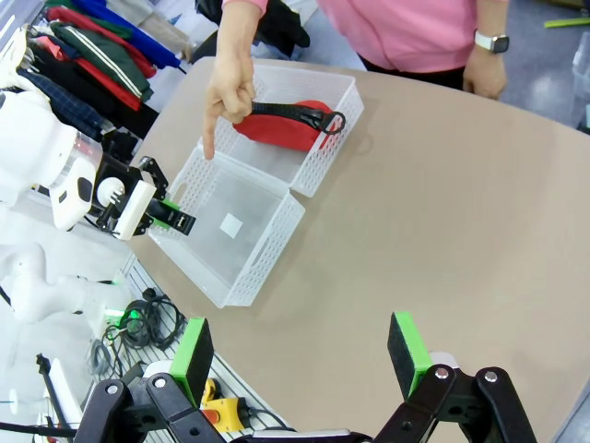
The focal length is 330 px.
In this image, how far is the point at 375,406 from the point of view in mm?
401

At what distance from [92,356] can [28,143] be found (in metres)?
0.989

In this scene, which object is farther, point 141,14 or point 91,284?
point 141,14

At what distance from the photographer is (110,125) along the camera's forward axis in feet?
5.723

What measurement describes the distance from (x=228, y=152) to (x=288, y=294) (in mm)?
357

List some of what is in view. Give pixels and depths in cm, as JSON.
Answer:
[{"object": "red pouch", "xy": [281, 125], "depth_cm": 56.7}]

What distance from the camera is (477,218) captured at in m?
0.410

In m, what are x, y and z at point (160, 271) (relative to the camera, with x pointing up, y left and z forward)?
(-0.100, 0.308, 0.722)

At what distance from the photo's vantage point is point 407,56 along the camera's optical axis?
1.965ft

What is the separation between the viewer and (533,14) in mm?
1289

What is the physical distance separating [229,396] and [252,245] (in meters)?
0.368

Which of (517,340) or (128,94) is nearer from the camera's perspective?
(517,340)

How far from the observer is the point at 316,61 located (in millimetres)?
2035

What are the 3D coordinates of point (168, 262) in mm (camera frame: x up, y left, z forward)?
(-78, 286, 715)

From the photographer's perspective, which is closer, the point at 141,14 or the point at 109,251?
the point at 109,251

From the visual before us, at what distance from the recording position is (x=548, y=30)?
1219 millimetres

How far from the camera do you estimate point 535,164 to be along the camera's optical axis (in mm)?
381

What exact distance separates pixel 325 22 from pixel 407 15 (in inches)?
79.24
